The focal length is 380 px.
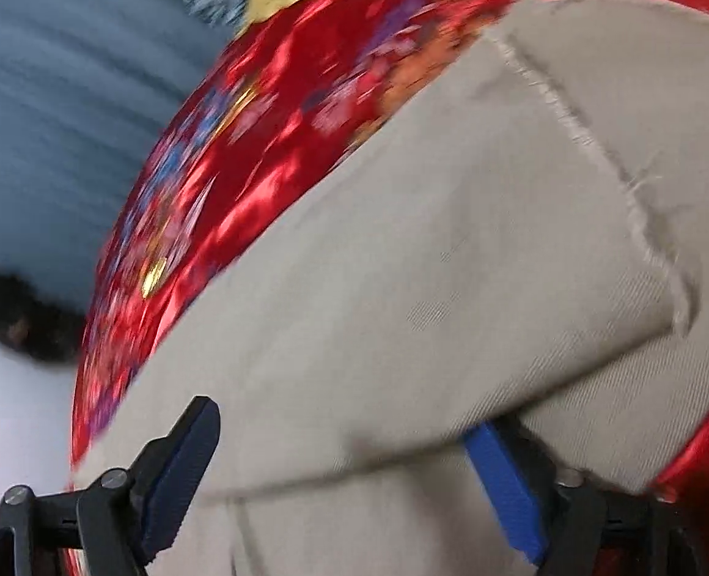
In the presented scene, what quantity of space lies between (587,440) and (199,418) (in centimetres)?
10.6

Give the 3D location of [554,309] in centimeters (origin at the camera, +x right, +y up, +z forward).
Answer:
(5.4, -0.5, 9.2)

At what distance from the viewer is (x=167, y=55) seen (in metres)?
1.69

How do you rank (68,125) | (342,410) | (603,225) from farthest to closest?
1. (68,125)
2. (342,410)
3. (603,225)

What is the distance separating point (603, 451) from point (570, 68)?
0.421 ft

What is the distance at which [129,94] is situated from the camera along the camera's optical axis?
1.79m

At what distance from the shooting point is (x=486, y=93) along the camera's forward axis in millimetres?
134

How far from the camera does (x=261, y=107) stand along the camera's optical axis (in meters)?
0.43

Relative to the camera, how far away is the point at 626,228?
80 mm

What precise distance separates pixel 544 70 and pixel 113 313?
81.8 cm

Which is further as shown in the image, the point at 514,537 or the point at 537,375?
the point at 537,375

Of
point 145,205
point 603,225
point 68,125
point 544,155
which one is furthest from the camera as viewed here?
point 68,125

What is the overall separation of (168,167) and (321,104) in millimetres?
742

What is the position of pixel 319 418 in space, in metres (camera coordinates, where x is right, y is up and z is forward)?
(-0.014, -0.053, 0.148)

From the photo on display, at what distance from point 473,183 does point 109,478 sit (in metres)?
0.14

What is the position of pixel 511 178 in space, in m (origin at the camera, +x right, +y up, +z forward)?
(0.053, 0.037, 0.115)

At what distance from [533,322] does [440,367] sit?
0.03 m

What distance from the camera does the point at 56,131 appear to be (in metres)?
1.66

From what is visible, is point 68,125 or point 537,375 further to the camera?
point 68,125

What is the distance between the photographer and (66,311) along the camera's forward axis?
2121 millimetres

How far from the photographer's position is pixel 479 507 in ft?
0.31

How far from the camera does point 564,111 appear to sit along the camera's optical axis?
105 mm

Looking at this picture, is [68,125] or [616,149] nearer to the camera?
[616,149]
